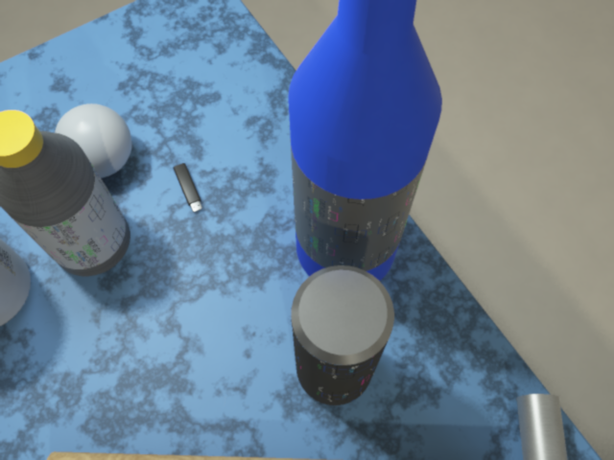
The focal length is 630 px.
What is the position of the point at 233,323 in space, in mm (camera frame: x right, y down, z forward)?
(-53, 68, 458)

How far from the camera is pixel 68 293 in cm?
46.8

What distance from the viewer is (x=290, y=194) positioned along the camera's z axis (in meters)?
0.501

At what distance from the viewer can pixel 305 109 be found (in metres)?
0.297

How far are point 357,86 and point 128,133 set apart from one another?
0.874 feet

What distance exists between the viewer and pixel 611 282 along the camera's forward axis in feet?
3.663

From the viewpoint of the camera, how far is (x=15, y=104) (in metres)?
0.538

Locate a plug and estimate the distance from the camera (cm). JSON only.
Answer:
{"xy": [188, 187], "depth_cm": 49.8}

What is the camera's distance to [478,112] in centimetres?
126.6

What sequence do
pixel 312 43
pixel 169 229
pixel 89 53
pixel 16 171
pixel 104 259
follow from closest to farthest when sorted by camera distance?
pixel 16 171
pixel 104 259
pixel 169 229
pixel 89 53
pixel 312 43

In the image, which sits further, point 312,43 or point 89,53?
point 312,43

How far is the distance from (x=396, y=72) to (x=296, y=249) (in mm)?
224

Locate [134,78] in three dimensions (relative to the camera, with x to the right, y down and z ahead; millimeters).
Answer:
(-149, -132, 549)

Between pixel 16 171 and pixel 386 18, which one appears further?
pixel 16 171

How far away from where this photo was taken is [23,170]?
1.186ft

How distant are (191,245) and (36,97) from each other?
0.650ft

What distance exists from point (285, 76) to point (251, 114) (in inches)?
1.90

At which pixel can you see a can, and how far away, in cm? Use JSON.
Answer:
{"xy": [340, 333], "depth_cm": 31.7}

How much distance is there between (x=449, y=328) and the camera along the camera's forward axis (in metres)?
0.456
